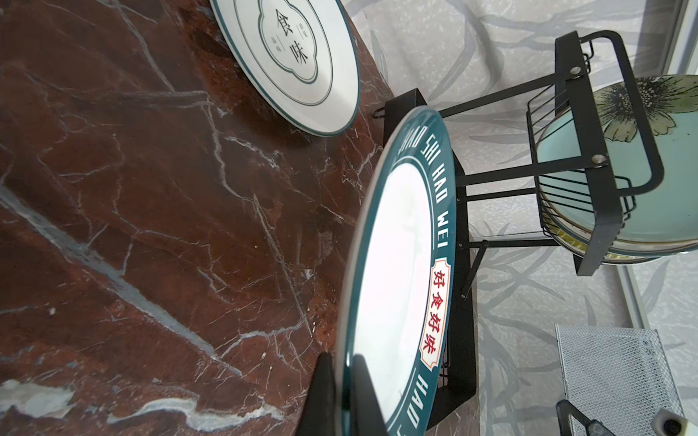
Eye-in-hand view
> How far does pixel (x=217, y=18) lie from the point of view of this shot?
19.5 cm
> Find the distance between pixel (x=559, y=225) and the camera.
35.4 cm
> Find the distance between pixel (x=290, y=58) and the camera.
28.0 cm
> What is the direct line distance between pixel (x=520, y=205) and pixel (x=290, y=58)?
76.1 cm
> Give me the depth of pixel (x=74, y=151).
14.2 cm
